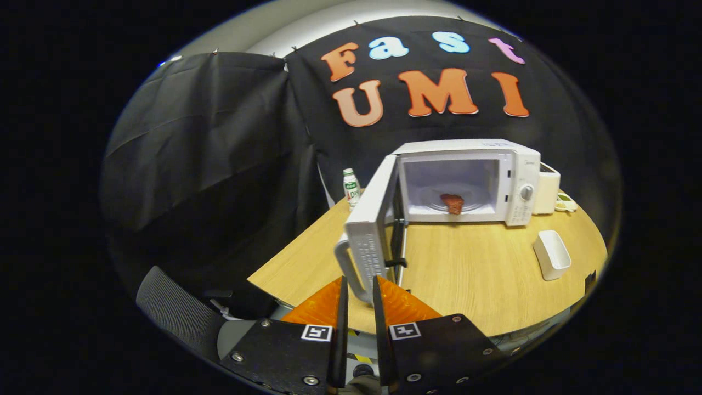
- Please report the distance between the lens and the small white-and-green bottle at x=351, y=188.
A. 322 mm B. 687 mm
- B
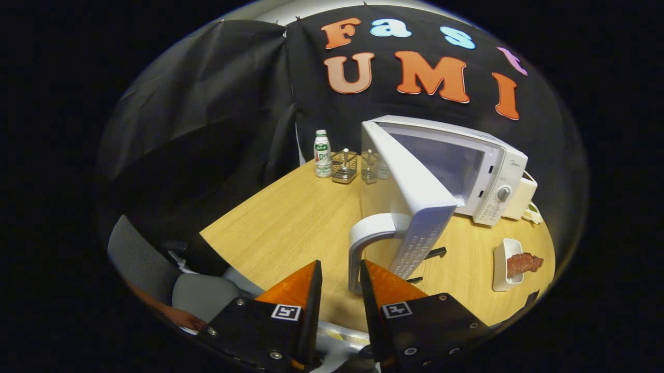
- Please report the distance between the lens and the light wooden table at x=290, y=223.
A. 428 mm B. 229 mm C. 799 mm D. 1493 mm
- A
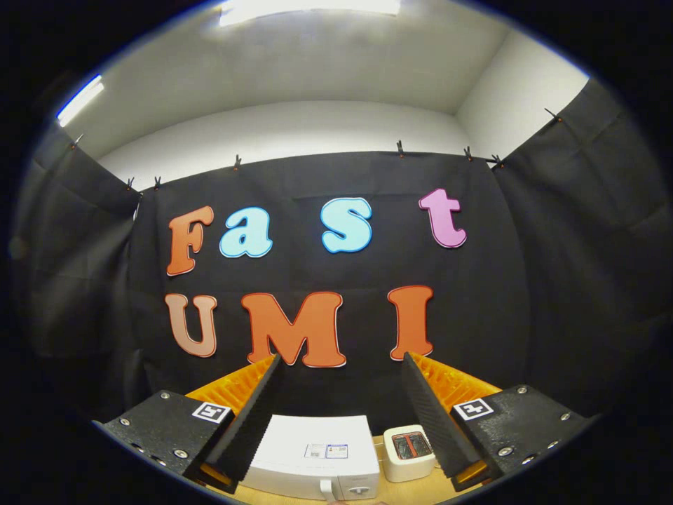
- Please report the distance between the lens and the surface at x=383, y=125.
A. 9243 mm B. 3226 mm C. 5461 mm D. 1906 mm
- D
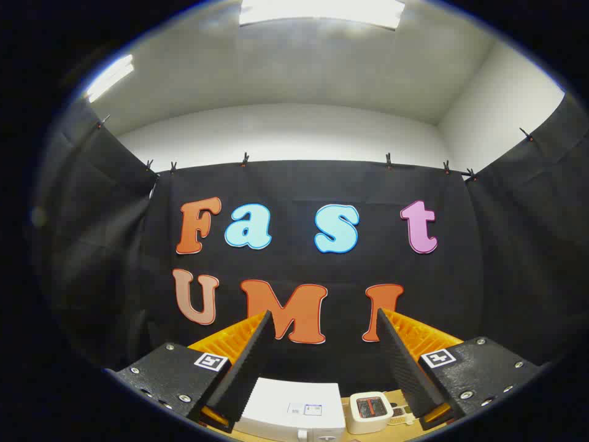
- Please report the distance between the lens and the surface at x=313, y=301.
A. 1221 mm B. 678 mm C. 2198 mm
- B
